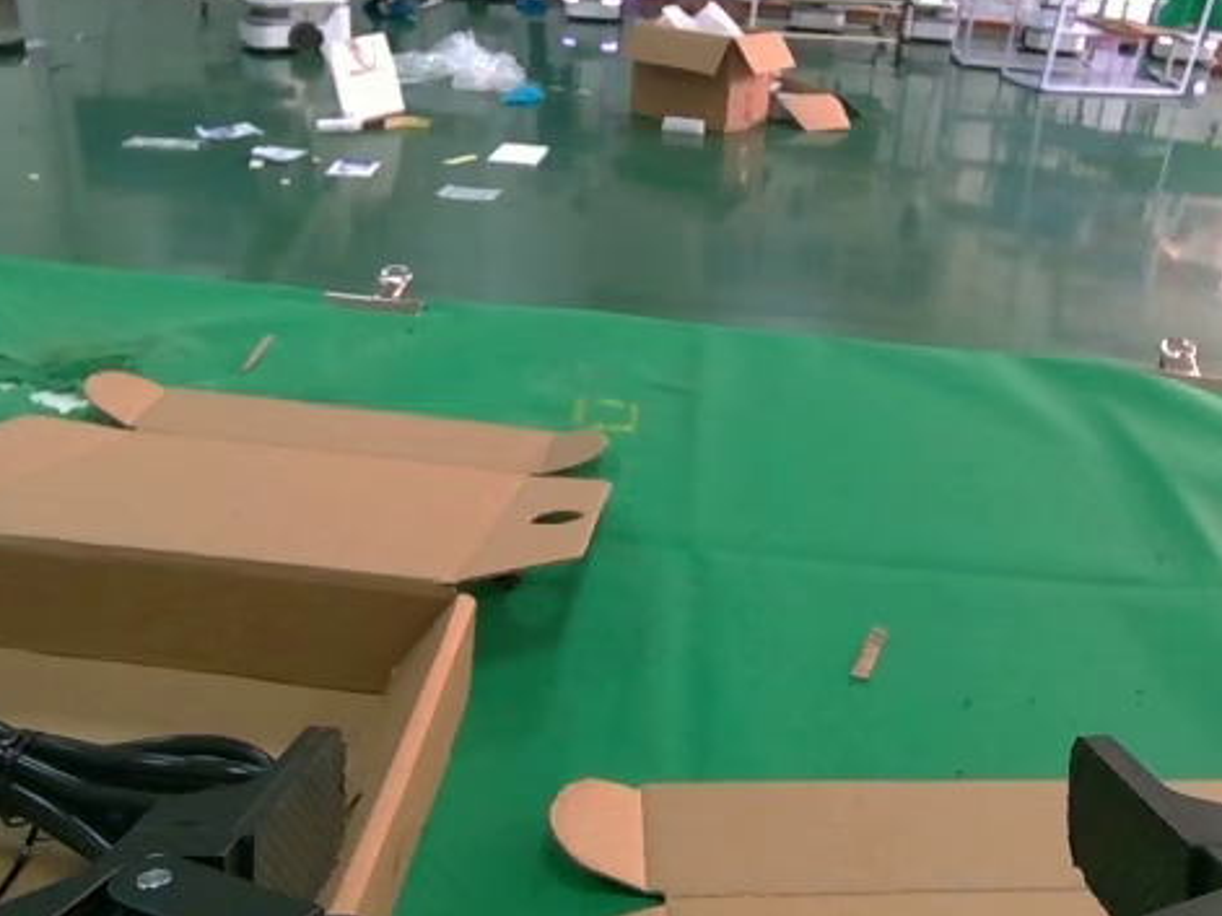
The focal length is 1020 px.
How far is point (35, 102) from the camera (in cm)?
391.6
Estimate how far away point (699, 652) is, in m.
0.437
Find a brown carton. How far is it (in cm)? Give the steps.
Position in the image: (701, 76)
Opposite edges: (633, 73), (770, 85)
Span in the image = √((770 - 633)² + (85 - 73)²) = 138 px
Actual span ≈ 57.6 cm
Distance from the camera = focal length × actual span / span in the image = 1020 × 57.6 / 138 = 425.7 cm
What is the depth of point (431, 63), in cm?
469.5
